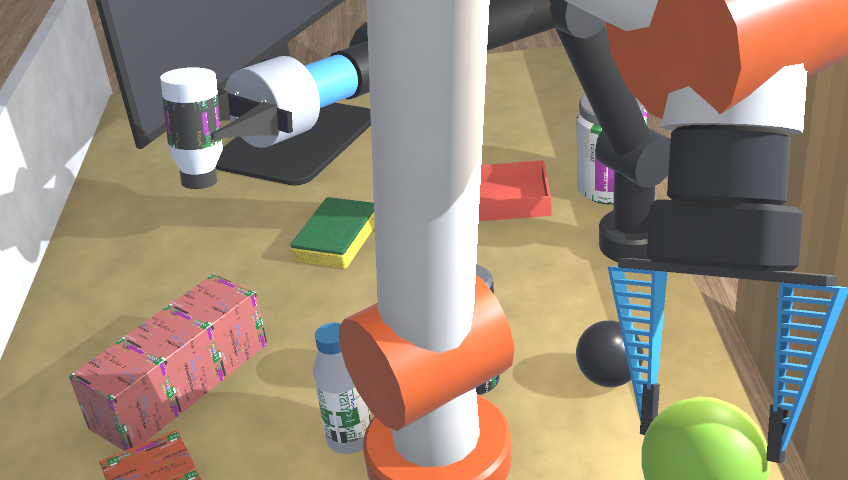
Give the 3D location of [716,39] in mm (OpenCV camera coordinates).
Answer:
(157, -108, 574)

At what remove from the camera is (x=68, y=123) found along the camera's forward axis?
152.6 centimetres

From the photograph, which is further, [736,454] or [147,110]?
[147,110]

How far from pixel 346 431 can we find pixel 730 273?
19.52 inches

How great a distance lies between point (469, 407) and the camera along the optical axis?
3.100 ft

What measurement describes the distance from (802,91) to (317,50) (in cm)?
286.1

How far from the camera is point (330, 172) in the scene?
1.480 meters

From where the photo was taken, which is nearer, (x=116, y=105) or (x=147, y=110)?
(x=147, y=110)

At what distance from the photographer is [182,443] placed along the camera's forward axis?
3.371ft

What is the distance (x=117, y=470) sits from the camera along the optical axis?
3.299 feet

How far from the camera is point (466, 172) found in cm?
76.6

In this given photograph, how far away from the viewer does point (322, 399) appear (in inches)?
39.42

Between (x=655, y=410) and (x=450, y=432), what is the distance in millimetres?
312

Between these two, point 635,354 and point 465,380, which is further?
point 465,380

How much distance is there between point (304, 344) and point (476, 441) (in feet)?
0.904

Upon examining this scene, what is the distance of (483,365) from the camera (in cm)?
90.6

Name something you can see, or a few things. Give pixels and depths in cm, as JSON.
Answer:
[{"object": "ball", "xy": [604, 354], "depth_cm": 103.7}, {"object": "box", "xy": [169, 362], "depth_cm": 106.6}]

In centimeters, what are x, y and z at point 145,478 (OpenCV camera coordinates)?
(-26.0, 22.2, 99.4)
